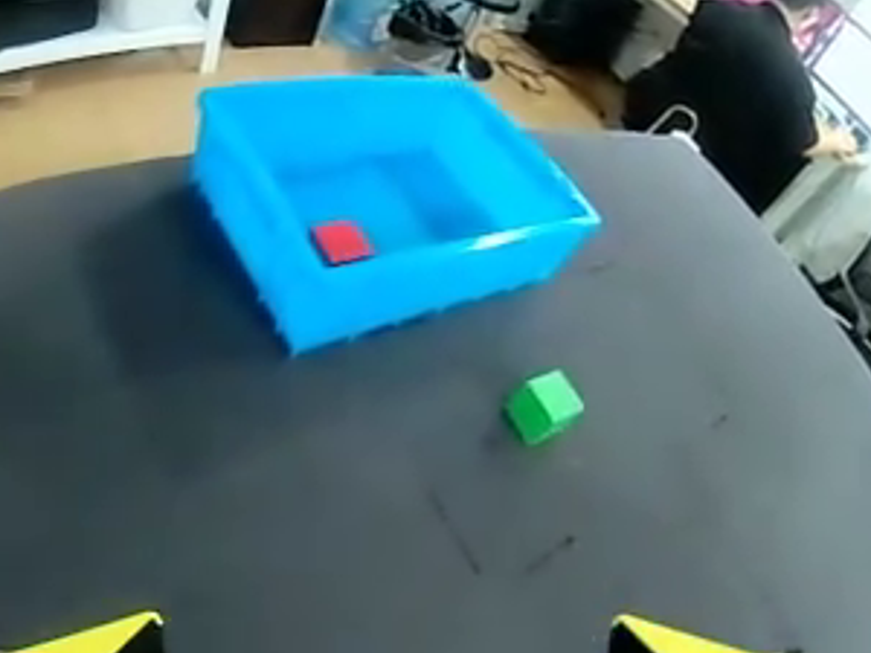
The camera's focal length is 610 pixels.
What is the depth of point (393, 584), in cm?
28.5
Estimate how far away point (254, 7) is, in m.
1.642
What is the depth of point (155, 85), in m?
1.528
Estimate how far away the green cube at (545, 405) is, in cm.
35.9
